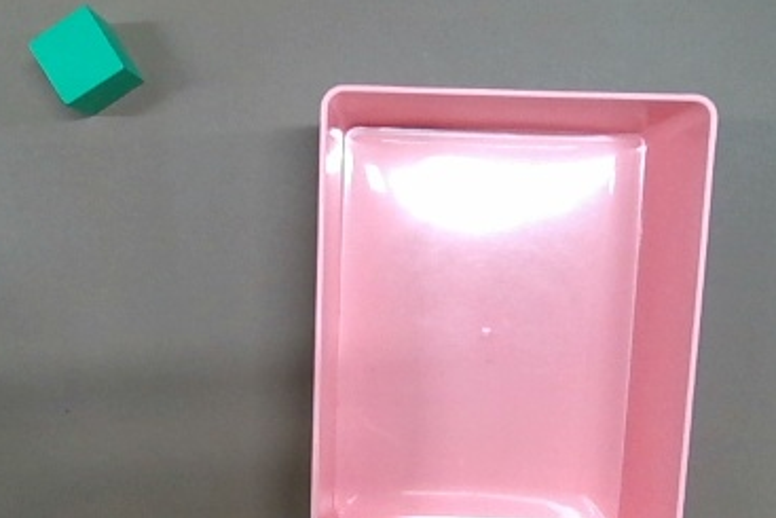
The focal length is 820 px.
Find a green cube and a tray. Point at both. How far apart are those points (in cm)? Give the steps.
Green cube: at (85, 58), depth: about 54.9 cm
Tray: at (692, 352), depth: about 51.9 cm
Offset across the image: about 44.3 cm
Depth offset = 54.9 - 51.9 = 3.0 cm
Distance = sqrt(offset across the image^2 + depth offset^2) = sqrt(44.3^2 + 3.0^2) = 44.4 cm
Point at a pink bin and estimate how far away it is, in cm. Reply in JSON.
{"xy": [508, 341], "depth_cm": 61.7}
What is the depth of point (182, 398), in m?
0.631
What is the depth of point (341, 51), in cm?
58.9
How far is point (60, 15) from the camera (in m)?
0.592
